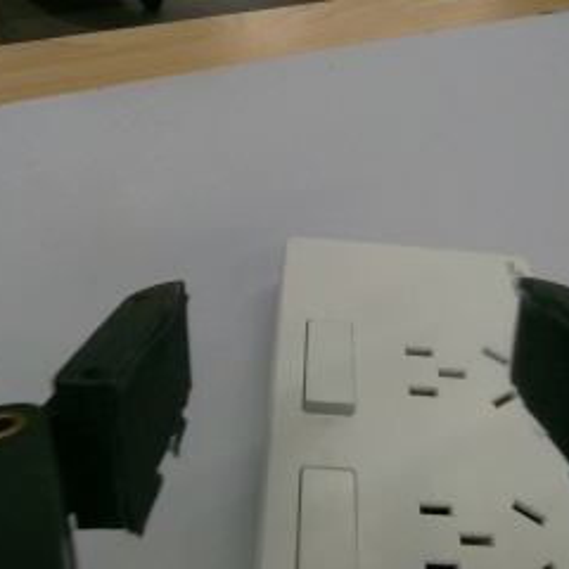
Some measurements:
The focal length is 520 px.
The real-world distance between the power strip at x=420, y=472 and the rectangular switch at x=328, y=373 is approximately 3.5 cm.
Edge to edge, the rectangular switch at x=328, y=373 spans 1.3 cm.
